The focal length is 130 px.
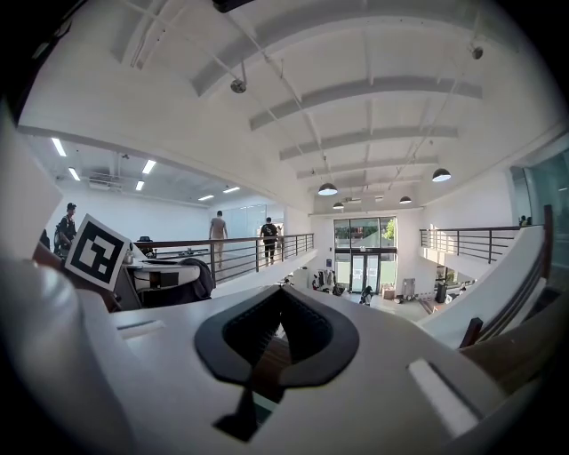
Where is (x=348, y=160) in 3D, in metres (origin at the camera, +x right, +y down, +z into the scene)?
(2.065, -2.096, 3.958)

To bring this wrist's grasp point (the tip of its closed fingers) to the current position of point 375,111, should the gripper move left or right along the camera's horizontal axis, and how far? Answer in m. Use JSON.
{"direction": "right", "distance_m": 1.943}

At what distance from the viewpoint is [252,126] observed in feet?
8.661

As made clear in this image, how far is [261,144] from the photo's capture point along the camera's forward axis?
10.357 ft

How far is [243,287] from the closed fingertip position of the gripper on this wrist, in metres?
2.690

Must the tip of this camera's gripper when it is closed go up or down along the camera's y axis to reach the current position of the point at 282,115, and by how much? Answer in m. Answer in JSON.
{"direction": "up", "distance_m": 2.256}

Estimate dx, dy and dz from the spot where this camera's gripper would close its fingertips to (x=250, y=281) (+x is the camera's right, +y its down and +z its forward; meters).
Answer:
(-0.713, 1.123, 2.460)

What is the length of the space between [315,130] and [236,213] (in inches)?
186.20

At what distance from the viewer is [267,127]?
9.198ft

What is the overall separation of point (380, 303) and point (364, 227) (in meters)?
3.758

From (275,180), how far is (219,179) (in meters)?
1.852

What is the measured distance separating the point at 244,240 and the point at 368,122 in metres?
3.925

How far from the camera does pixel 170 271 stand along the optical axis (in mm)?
146

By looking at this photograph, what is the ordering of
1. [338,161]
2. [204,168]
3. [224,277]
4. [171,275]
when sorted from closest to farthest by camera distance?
[171,275] < [204,168] < [224,277] < [338,161]

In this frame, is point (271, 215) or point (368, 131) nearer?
point (368, 131)

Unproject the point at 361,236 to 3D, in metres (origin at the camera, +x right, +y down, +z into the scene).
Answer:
(3.863, 0.668, 6.283)

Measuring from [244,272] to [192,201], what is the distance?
17.012 feet

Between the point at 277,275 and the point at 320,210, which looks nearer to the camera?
the point at 277,275

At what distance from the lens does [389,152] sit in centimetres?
320.1

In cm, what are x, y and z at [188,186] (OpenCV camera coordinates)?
(-443.1, -172.6, 526.3)

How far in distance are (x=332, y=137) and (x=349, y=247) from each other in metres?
5.314

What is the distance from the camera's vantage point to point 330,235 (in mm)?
6777

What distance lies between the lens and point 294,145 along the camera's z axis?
3.509m

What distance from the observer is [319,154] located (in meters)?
3.759

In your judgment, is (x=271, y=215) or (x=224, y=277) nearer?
(x=224, y=277)

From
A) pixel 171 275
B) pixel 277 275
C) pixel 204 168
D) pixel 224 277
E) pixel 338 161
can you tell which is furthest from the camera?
pixel 338 161

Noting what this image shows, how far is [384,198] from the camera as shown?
5407 millimetres
